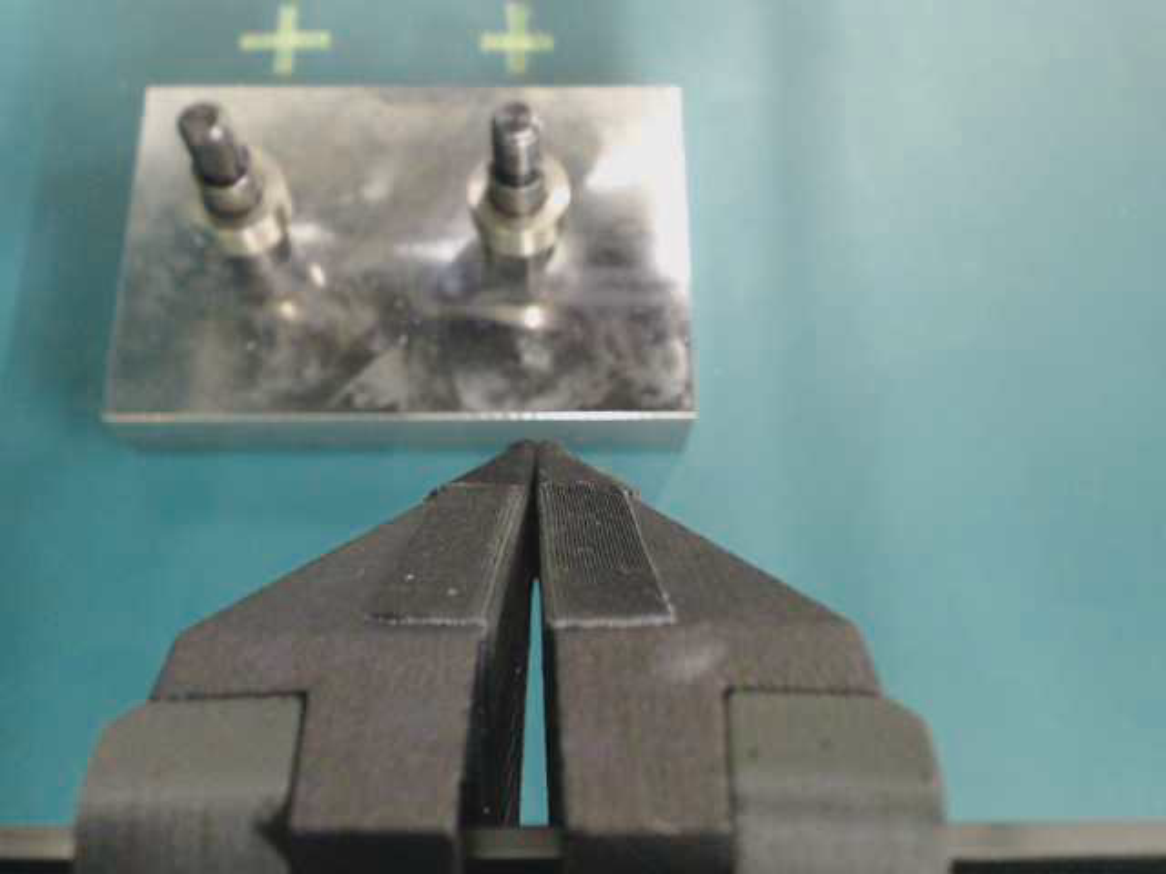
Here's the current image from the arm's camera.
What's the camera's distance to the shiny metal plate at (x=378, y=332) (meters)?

Roughly 0.297 meters.

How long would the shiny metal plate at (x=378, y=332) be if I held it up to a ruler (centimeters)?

14.8 centimeters end to end.

